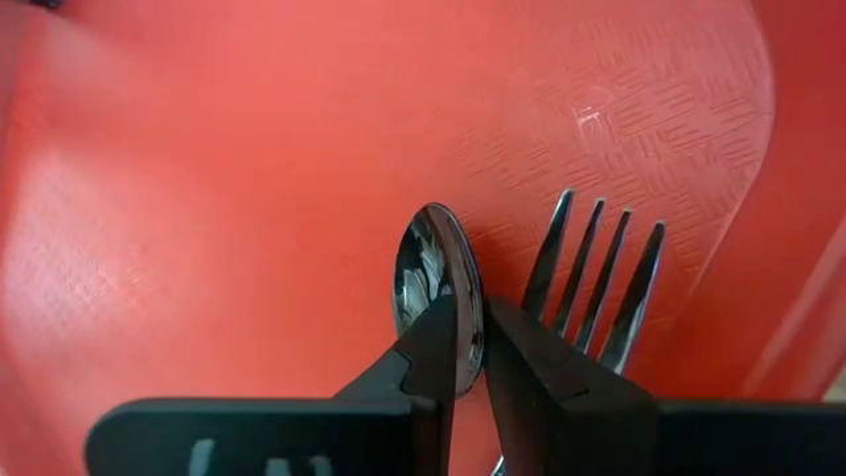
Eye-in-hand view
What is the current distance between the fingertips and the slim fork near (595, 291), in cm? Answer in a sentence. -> The slim fork near (595, 291) sits 3.1 centimetres from the gripper's fingertips.
